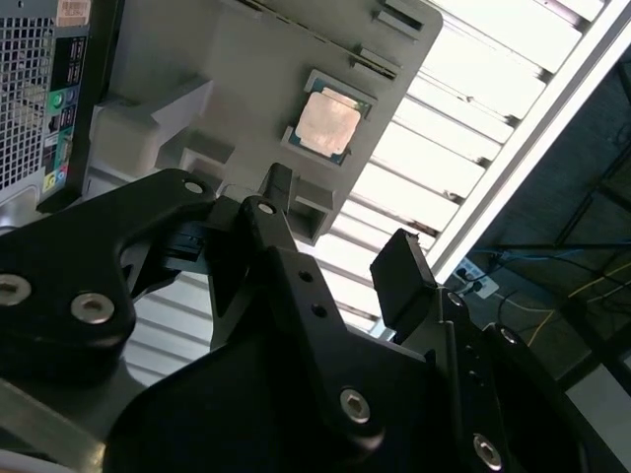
Along the viewing direction, how far away is the point at (415, 441)? No need to be exact. Tell me briefly.
Answer:
7 cm from the camera.
depth from camera for the point at (31, 229)
No need to be exact. Tell me briefly.
Answer:
7 cm or so.
What's the 3D distance the point at (603, 352) to the point at (284, 174)? No need to be exact. Tell me briefly.
Answer:
Roughly 146 cm.
How far does the point at (133, 249) lie from the point of view of this shot? No need to be exact. Tell me briefly.
Answer:
Roughly 8 cm.
Distance from the point at (31, 229) to the point at (415, 441)? No need to be exact. Answer in a sentence.
Answer:
I'd say 8 cm.
